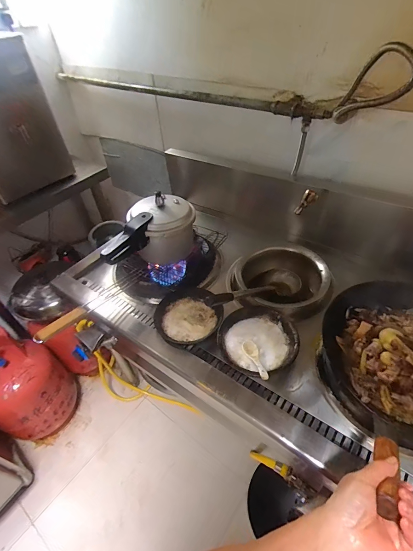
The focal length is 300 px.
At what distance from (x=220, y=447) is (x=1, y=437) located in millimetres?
922

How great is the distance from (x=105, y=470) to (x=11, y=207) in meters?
1.212

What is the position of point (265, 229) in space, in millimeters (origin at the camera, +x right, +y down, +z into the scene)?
(296, -233, 1495)

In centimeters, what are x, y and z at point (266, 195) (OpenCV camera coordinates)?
(29.5, -39.2, 145.5)

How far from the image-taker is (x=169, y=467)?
4.265 ft

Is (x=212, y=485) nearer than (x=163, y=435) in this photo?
Yes

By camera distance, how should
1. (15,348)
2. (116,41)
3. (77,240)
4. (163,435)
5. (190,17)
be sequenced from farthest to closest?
(77,240) → (163,435) → (15,348) → (116,41) → (190,17)

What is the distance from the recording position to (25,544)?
44.87 inches

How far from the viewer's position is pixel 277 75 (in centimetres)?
85.6

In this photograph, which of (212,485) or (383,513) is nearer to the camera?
(383,513)

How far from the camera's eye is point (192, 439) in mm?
1343

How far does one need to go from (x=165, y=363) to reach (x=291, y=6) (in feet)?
4.466

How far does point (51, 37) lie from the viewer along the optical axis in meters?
1.218

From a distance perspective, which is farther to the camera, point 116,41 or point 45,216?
point 45,216

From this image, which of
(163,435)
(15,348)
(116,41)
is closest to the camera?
(116,41)

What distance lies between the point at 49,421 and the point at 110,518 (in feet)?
1.520

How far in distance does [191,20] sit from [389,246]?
100.0 cm

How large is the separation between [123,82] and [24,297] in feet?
3.234

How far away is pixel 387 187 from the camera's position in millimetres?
846

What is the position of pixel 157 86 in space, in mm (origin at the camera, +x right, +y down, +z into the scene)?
(-180, -689, 1078)

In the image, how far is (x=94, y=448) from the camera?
1348mm

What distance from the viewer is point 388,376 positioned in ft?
1.917

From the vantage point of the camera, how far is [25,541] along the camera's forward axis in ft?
3.763
